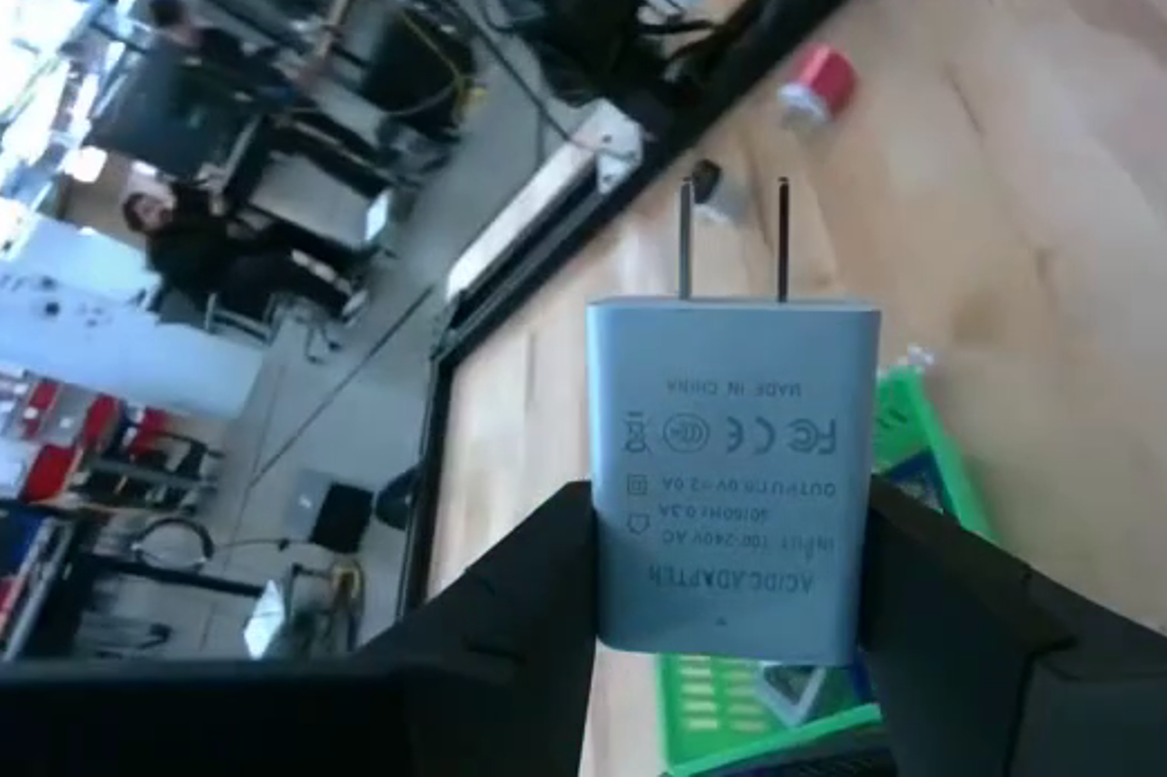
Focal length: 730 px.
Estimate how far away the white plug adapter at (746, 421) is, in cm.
9.2
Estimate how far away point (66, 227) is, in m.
4.044
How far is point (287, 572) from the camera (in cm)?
318.3
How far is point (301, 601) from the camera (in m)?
3.047
